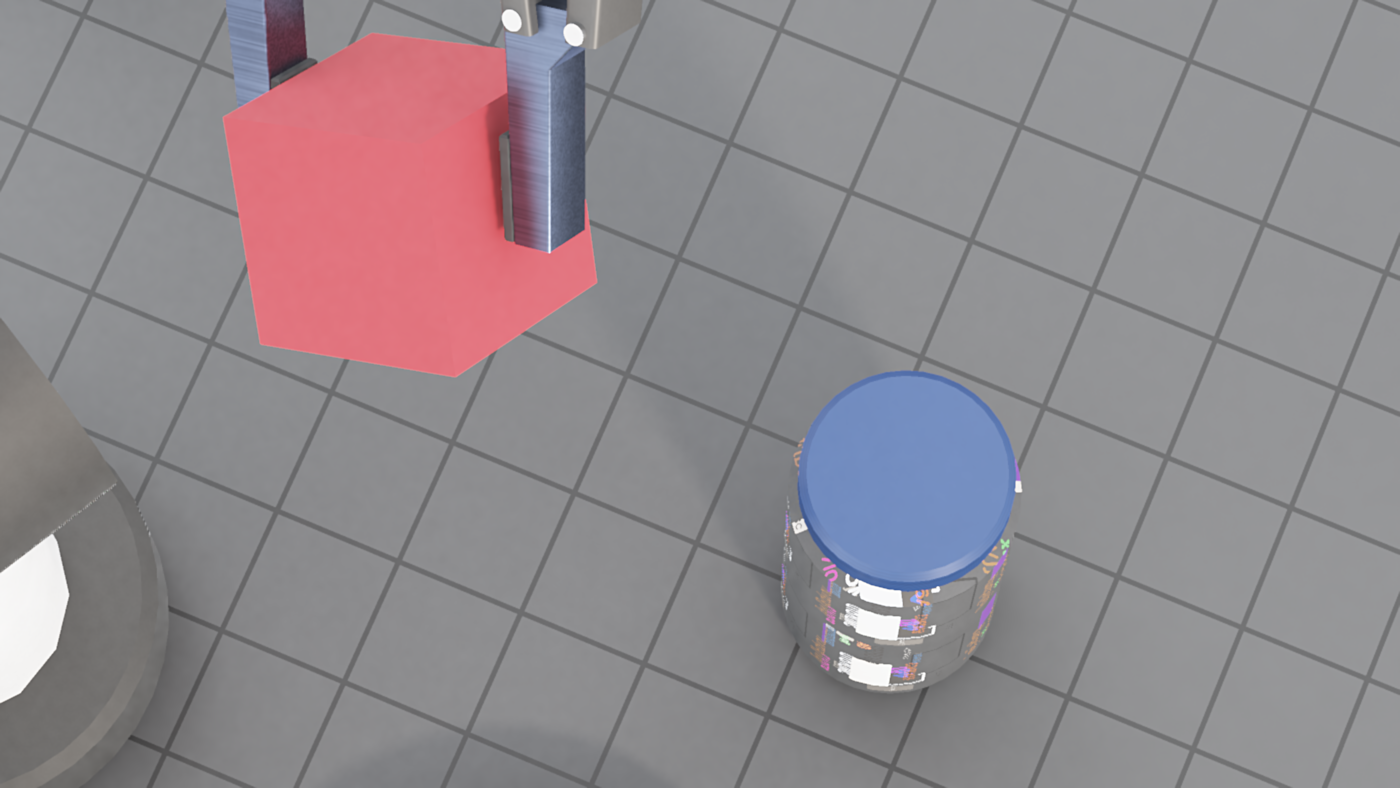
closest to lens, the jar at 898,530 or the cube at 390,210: The cube.
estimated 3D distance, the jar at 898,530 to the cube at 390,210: 1 foot.
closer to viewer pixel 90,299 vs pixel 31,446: Pixel 31,446.
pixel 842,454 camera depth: 4 feet.
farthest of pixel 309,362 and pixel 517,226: Pixel 309,362.
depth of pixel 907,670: 4 feet.
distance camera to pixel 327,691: 4 feet.
